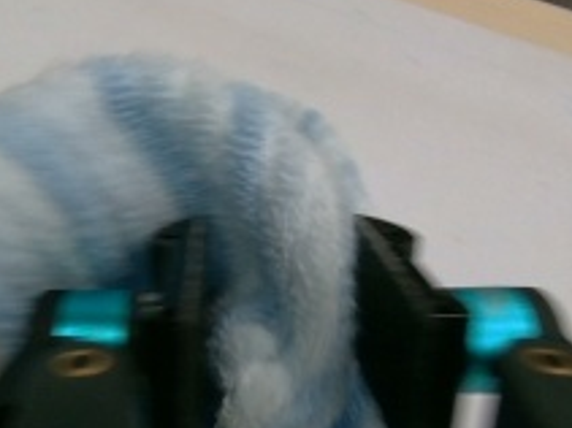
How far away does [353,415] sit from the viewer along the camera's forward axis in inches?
4.35

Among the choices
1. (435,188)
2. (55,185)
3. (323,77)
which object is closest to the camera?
(55,185)

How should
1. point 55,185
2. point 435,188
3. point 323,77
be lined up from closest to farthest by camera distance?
point 55,185
point 435,188
point 323,77

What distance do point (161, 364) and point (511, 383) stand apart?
0.140 feet

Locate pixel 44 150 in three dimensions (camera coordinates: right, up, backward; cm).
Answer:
(-6.0, 1.6, -14.2)

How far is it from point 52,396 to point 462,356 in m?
0.052

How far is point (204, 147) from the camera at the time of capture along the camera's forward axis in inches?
5.29

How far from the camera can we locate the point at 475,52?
0.885ft

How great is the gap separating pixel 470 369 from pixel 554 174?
0.560 ft

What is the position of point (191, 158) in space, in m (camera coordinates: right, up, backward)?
(-0.022, 0.013, -0.136)

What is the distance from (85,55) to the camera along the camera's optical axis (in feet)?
0.767

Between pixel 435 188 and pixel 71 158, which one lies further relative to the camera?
pixel 435 188

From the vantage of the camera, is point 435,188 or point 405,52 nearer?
point 435,188

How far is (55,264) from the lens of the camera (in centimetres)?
13.0

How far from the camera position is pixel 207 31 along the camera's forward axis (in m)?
0.254

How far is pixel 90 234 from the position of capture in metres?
0.133

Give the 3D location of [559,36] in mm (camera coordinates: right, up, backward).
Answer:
(125, 81, -292)

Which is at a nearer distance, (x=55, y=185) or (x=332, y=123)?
(x=55, y=185)

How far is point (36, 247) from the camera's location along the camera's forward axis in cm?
13.0

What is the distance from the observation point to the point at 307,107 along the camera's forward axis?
23.3 cm

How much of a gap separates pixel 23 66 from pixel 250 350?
0.175m

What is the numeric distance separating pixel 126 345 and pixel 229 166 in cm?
6.4
